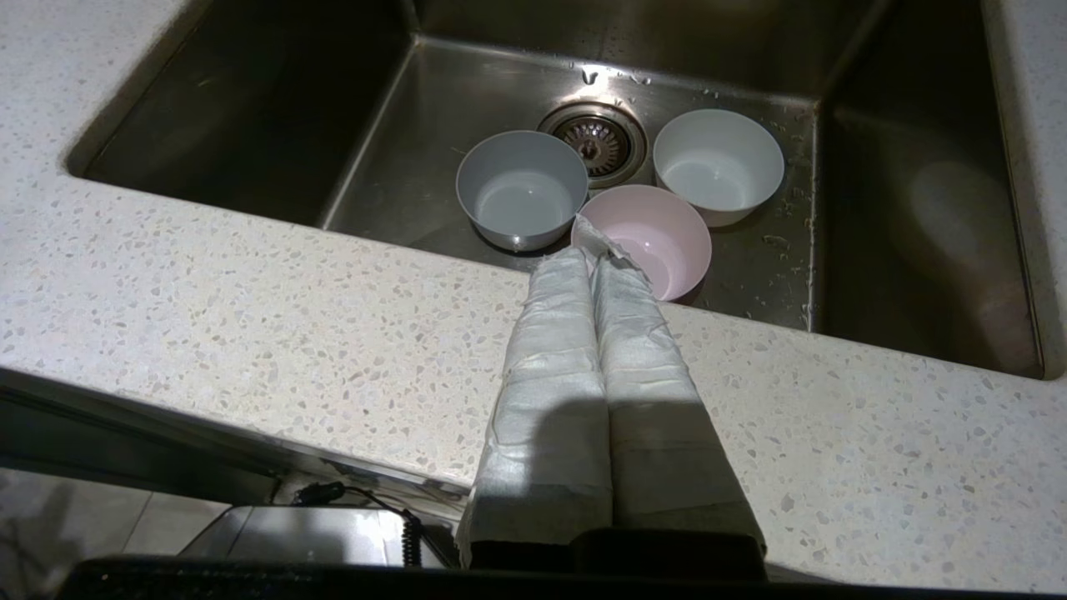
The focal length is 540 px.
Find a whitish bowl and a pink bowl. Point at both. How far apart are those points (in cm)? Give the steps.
Whitish bowl: at (719, 162), depth: about 53.5 cm
Pink bowl: at (646, 236), depth: about 49.0 cm
Offset across the image: about 11.4 cm
Depth offset = 53.5 - 49.0 = 4.5 cm
Distance = sqrt(offset across the image^2 + depth offset^2) = sqrt(11.4^2 + 4.5^2) = 12.3 cm
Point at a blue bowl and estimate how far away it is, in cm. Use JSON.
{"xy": [521, 187], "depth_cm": 53.0}
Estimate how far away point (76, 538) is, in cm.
95.1
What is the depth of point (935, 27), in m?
0.39
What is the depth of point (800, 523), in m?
0.20
